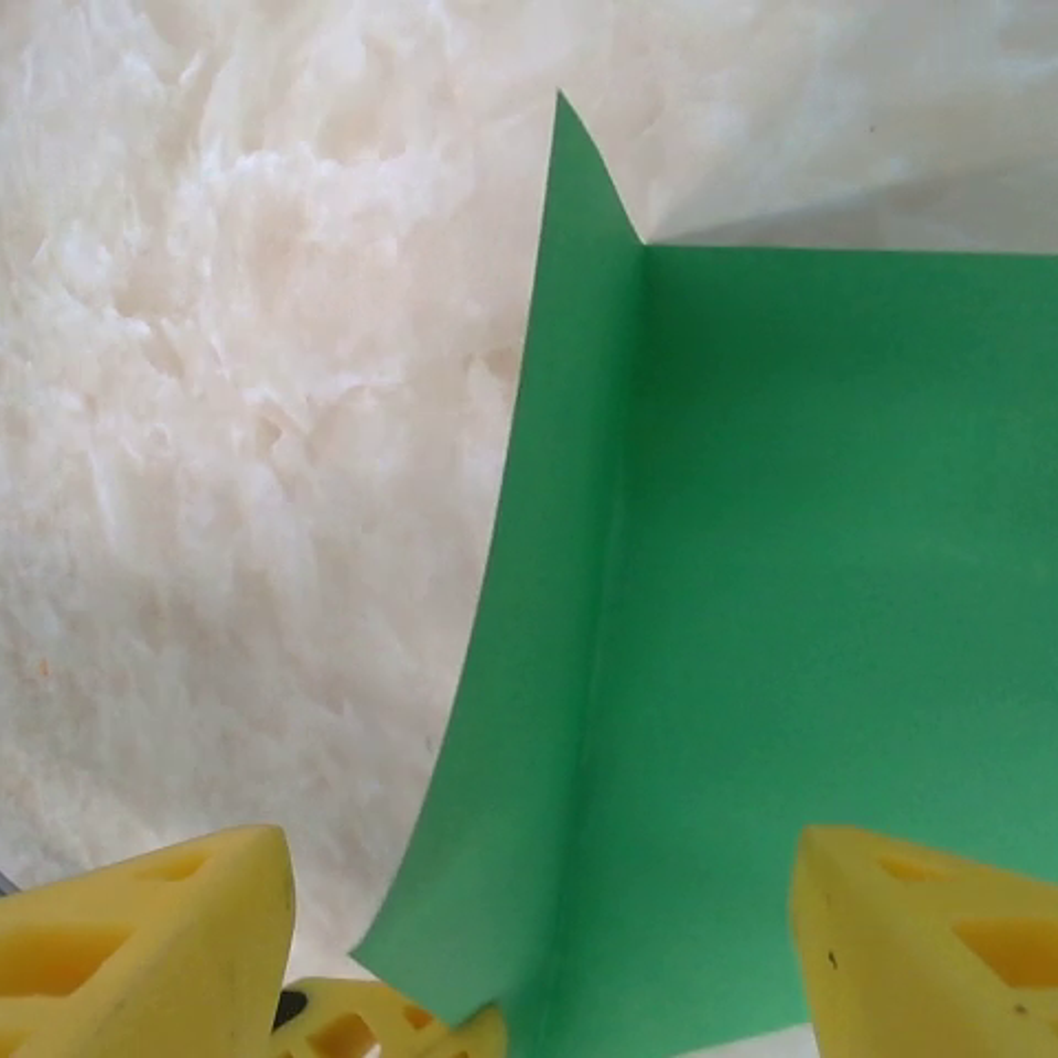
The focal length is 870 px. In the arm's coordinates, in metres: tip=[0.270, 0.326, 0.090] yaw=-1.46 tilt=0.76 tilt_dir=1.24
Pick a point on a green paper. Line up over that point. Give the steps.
Green paper: pixel (849, 530)
Where the gripper would land: (835, 684)
Error right in the image ~ 0.002 m
Error up in the image ~ 0.027 m
Image right, in the arm's axes = (cos(yaw), sin(yaw)) = (cos(-1.46), sin(-1.46)) = (0.111, -0.994)
Image up, in the arm's axes = (-sin(yaw), cos(yaw)) = (0.994, 0.111)
Move = error right * image right + error up * image up = 0.002 * (0.111, -0.994) + 0.027 * (0.994, 0.111) = (0.027, 0.001) m
Goal = tip + move = (0.270, 0.326) + (0.027, 0.001) = (0.297, 0.327) m
Length of the move = sqrt(0.027**2 + 0.001**2) = 0.027 m
Lined up already (within 0.02 m)? 0.027 >= 0.02, so no
